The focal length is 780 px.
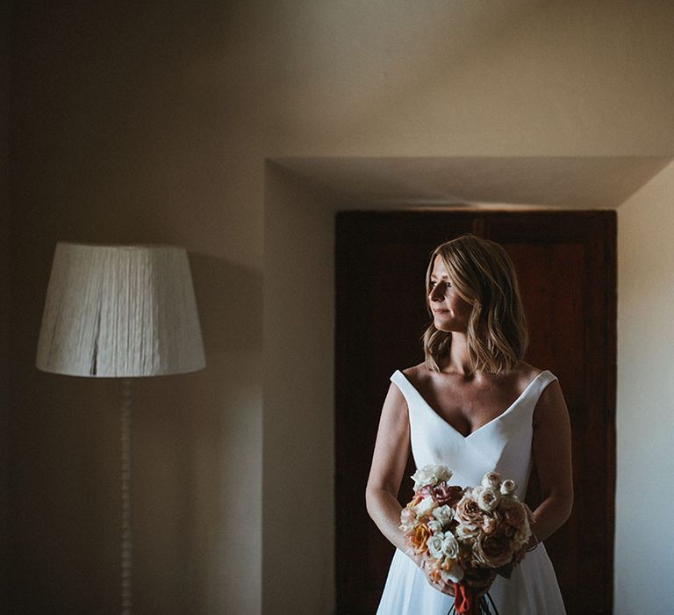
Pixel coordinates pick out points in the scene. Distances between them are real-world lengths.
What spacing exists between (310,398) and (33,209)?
1.29 meters

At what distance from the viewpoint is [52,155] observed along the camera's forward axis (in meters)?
2.75

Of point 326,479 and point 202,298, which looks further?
point 326,479

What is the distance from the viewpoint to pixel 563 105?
2637 mm

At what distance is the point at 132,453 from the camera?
278 centimetres

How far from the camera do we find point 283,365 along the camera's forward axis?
9.60 ft

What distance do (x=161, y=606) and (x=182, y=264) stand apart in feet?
4.08

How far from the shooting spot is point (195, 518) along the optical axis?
277cm

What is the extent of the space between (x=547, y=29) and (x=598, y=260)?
116cm

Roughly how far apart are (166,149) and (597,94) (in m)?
1.48

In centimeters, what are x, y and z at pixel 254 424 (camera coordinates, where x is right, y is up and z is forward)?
(-29, -41, 274)

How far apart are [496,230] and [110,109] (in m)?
1.70

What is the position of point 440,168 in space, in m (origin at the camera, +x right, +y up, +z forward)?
(0.37, 0.50, 2.81)

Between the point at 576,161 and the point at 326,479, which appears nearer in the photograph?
the point at 576,161

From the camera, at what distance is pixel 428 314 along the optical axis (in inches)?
136

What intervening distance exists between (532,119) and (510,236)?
88cm

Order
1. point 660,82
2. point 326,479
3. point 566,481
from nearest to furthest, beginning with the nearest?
point 566,481
point 660,82
point 326,479

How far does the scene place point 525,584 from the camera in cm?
202

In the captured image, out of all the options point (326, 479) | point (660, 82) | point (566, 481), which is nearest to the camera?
point (566, 481)

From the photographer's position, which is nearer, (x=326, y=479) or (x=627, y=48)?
(x=627, y=48)

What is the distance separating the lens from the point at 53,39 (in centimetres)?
272

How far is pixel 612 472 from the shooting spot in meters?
3.42

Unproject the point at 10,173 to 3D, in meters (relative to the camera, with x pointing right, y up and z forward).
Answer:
(-1.15, 0.47, 2.77)
